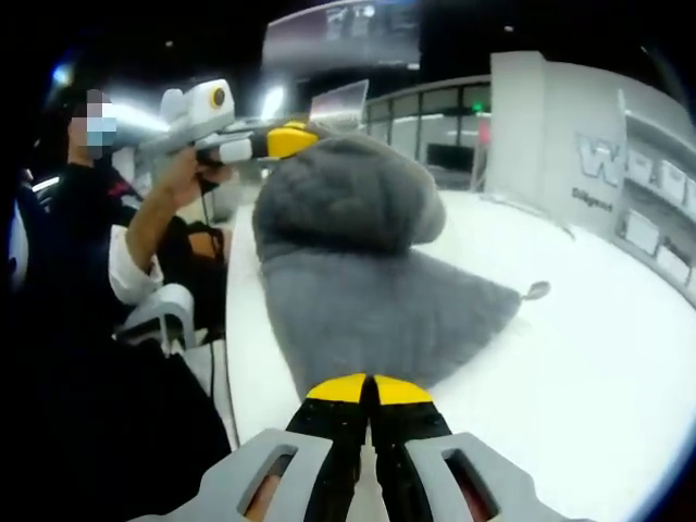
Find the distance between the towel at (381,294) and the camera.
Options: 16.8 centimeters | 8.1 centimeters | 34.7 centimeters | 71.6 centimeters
16.8 centimeters
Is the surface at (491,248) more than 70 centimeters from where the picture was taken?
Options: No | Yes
No
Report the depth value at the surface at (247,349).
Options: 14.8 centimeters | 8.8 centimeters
14.8 centimeters
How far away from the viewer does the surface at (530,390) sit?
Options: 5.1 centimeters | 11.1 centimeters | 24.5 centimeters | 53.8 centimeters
11.1 centimeters
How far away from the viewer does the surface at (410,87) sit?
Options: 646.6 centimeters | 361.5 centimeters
361.5 centimeters
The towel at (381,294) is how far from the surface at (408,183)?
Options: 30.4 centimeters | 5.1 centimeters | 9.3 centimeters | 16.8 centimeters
9.3 centimeters
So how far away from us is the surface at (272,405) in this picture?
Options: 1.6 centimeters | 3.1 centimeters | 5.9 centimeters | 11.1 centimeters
11.1 centimeters
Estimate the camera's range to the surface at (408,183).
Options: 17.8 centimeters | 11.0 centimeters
17.8 centimeters
